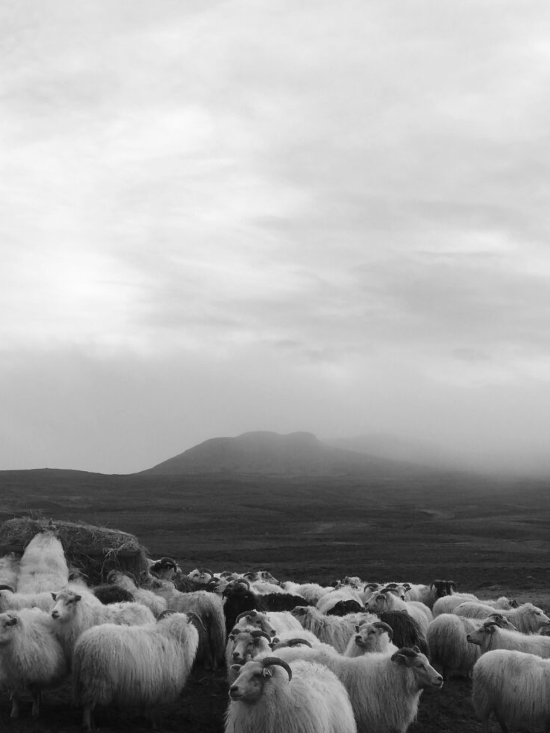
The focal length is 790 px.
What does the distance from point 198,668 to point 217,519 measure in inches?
2256

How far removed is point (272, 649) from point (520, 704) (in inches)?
152

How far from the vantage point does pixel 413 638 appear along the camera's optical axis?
1467cm

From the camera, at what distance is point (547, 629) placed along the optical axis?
17.0 m

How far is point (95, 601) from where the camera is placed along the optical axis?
13.8 meters

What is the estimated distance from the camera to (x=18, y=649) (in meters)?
11.9

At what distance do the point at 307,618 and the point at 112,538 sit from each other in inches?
301

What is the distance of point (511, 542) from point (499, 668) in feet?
160

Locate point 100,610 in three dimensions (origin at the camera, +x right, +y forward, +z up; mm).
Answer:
(-2949, 13328, -4150)

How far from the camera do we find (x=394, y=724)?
10688mm

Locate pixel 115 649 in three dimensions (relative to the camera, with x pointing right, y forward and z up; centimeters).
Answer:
(-235, 1159, -418)

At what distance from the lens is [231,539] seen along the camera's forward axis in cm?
5665

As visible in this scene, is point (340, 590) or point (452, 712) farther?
point (340, 590)

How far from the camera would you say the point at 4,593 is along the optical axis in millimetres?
14033

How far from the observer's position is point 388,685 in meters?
10.8

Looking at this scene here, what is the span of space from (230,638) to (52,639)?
9.31 ft

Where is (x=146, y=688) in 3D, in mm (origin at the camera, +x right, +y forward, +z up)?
(-1906, 11680, -4790)

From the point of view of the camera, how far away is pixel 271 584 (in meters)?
20.6

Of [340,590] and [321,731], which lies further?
[340,590]

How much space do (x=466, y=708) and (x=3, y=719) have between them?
7.67 meters

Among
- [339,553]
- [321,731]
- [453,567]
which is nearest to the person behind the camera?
[321,731]

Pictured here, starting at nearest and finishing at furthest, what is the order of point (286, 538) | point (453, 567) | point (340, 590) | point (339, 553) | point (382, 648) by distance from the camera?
point (382, 648)
point (340, 590)
point (453, 567)
point (339, 553)
point (286, 538)

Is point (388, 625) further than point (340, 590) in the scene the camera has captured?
No
